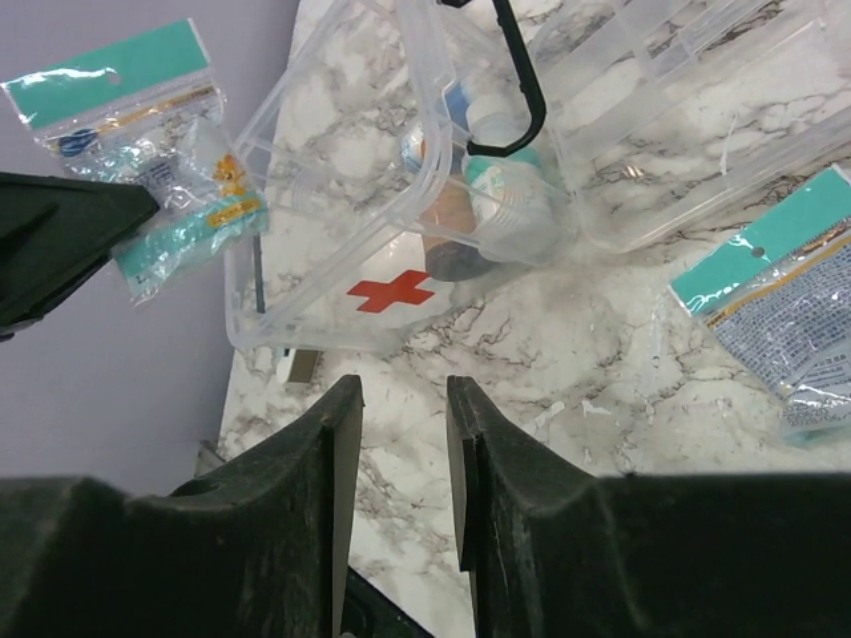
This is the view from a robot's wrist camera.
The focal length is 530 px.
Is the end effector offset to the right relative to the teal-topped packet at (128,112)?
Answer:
yep
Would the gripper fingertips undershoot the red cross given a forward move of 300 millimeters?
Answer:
nope
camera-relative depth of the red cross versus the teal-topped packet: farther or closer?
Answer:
farther
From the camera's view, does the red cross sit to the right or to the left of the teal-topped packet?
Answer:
right
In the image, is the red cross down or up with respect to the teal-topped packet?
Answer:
down
